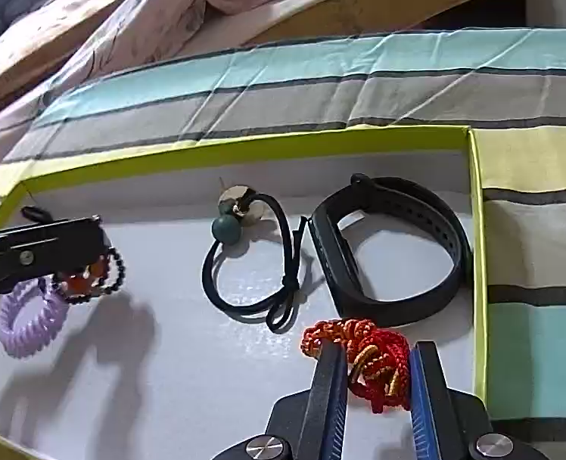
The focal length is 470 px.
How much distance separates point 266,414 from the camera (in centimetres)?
15.1

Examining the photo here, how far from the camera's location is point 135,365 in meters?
0.183

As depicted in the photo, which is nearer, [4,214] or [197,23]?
[4,214]

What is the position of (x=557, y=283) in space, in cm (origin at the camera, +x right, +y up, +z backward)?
(9.8, -1.9, -14.6)

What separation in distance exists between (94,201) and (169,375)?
5.37 inches

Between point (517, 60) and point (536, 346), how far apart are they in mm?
190

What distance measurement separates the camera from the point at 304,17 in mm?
813

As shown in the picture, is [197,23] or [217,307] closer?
[217,307]

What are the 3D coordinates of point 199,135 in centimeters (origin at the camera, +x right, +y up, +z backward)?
(-5.5, 6.1, -29.4)

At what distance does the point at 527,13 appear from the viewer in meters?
1.057

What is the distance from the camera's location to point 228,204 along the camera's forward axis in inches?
8.27

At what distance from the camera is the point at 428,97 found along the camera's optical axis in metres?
0.245

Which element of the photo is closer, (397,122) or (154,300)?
(154,300)

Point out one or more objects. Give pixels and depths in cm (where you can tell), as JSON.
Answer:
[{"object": "shallow lime-green tray", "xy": [477, 263], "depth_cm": 13.1}, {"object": "teal bead", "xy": [227, 228], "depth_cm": 20.7}, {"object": "black wristband", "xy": [393, 256], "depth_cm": 17.9}, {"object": "purple coil hair tie", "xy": [33, 316]}]

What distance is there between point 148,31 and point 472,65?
58.7 cm

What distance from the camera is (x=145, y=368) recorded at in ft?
0.593

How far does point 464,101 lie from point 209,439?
207 millimetres

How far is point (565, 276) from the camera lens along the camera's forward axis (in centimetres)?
14.6
